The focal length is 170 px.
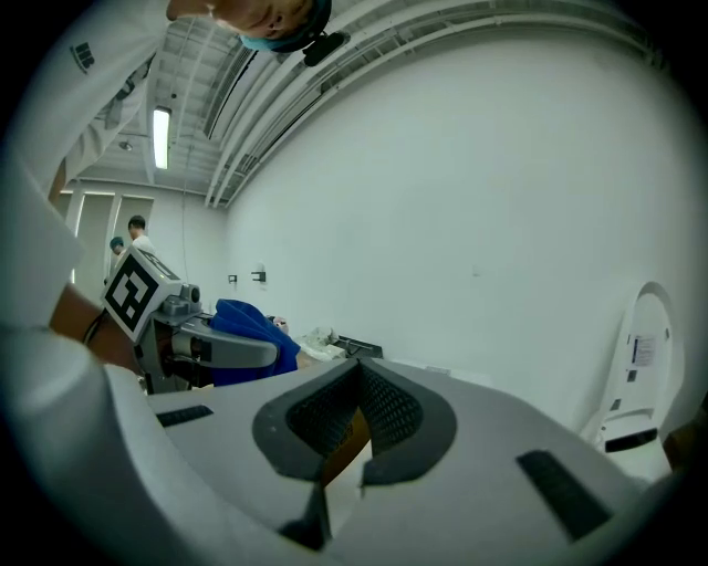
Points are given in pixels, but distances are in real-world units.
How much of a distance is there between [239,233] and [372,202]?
227.8 cm

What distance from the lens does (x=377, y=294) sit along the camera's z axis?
0.79 m

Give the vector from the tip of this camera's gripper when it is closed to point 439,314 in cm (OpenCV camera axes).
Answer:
(33.7, 9.0, 50.5)

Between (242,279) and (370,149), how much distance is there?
212.8 centimetres

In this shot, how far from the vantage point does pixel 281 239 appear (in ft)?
4.40

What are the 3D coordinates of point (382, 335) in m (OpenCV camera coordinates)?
(0.123, 0.274, 0.768)

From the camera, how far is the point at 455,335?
570 mm

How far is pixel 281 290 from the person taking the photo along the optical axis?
4.369 feet

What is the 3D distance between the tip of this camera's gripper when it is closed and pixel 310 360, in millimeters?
776

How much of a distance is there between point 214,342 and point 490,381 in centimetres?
79.3

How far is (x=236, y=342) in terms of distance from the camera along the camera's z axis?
12.9 centimetres

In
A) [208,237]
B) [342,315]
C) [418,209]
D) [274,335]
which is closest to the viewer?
[274,335]

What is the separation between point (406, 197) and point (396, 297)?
18.18 inches

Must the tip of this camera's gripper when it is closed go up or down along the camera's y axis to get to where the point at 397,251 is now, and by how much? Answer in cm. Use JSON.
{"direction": "up", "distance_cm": 17.4}

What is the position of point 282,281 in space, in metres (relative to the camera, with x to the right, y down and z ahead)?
(-0.615, 0.024, 1.320)

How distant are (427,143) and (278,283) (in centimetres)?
143.1

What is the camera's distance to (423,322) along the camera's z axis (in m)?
0.65

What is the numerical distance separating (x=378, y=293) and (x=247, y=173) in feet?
8.77

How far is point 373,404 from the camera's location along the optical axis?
0.08m

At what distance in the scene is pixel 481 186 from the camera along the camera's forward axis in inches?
19.92

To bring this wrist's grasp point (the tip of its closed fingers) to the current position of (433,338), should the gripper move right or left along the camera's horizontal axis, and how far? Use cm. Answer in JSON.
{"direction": "right", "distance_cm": 32.0}

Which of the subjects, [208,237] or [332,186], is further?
[208,237]

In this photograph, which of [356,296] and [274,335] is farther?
[356,296]

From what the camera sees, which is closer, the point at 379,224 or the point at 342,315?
the point at 379,224

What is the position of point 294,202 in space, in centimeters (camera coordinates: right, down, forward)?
(-49.9, -61.4, 123.6)

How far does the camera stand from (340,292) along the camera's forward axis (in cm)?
93.4

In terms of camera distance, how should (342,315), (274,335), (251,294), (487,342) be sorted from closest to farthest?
(274,335)
(487,342)
(342,315)
(251,294)
